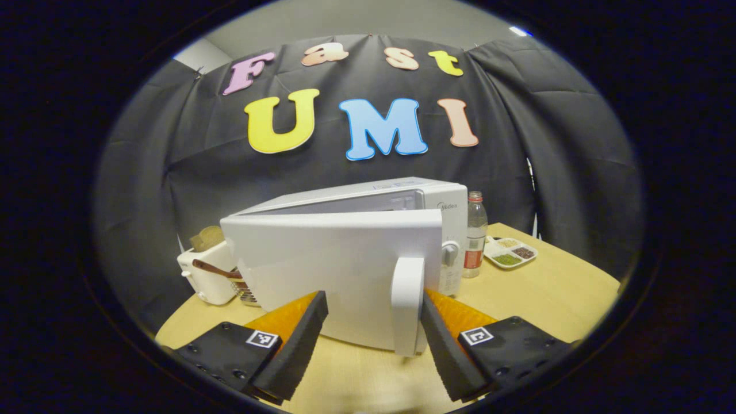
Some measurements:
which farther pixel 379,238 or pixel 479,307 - Pixel 479,307.
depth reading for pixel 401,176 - 742 mm.
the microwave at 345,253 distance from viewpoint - 152 mm.
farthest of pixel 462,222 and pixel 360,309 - Pixel 462,222.
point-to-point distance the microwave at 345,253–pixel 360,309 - 82 mm.
